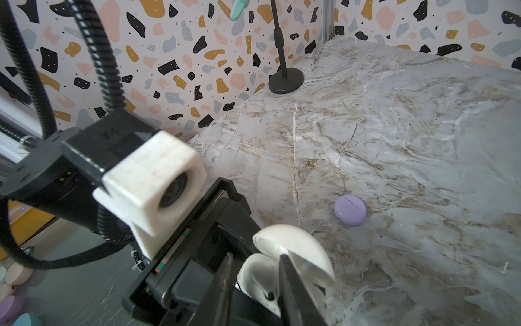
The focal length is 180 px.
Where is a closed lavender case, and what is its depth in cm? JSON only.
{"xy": [350, 210], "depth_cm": 30.8}
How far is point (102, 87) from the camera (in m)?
0.096
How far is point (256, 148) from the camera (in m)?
0.477
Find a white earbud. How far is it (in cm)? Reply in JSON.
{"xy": [267, 291], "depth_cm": 9.7}
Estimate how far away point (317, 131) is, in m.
0.453
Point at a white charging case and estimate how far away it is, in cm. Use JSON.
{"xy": [296, 247], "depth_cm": 9.9}
